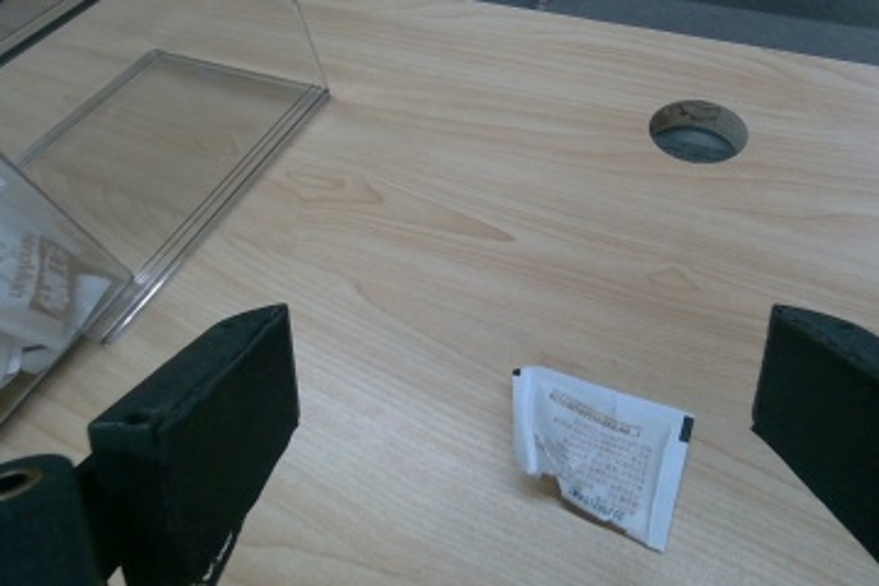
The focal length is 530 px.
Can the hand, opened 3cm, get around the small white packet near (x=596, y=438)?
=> No.
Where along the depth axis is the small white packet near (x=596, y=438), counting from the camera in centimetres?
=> Close to 18.9cm.
